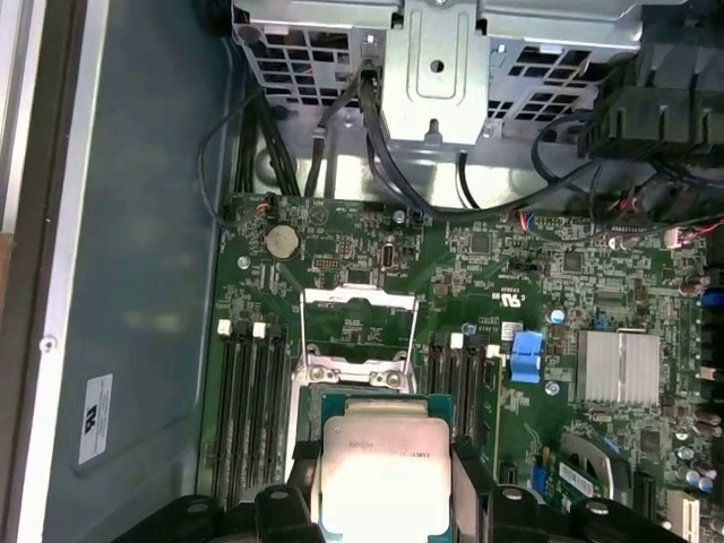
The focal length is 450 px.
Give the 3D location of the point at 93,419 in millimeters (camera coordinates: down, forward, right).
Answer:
(52, 162, -97)

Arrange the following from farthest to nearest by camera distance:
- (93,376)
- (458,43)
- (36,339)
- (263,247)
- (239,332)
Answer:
1. (263,247)
2. (239,332)
3. (458,43)
4. (93,376)
5. (36,339)

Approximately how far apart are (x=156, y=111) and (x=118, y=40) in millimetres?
44

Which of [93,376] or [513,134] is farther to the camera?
[513,134]

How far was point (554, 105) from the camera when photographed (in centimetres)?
26.9

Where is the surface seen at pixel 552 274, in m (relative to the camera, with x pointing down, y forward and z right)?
(-0.001, 0.278, 0.120)

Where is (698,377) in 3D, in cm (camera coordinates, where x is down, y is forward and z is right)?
(6.2, 27.1, 20.7)

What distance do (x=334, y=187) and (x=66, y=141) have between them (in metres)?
0.182

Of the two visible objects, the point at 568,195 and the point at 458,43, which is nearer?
the point at 458,43

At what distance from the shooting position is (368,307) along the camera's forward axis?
277mm

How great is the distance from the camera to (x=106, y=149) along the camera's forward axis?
15.2 cm

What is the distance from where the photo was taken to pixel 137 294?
0.618 feet

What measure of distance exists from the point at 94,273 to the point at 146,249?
0.136 feet

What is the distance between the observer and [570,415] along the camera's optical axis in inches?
10.65

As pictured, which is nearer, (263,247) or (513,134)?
(263,247)

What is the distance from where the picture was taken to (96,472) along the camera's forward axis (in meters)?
0.167

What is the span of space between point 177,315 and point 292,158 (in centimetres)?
13.2

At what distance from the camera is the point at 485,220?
0.924ft

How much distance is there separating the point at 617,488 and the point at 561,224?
152 mm

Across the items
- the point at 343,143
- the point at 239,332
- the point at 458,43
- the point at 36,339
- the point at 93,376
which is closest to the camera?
the point at 36,339

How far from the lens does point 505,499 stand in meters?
0.106

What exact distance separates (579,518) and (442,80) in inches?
6.97

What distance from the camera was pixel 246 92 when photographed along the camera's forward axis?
0.285 meters
